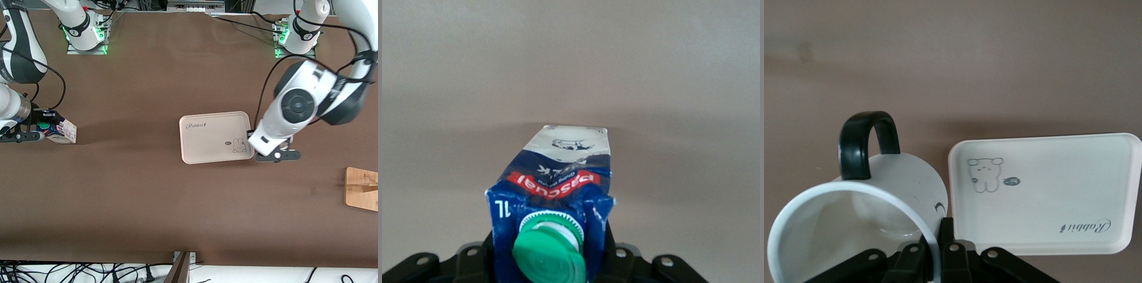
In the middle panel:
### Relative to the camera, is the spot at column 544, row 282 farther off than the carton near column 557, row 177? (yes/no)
No.

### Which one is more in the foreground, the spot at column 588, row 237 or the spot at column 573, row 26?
The spot at column 588, row 237.

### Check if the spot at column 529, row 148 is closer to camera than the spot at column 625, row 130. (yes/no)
Yes.

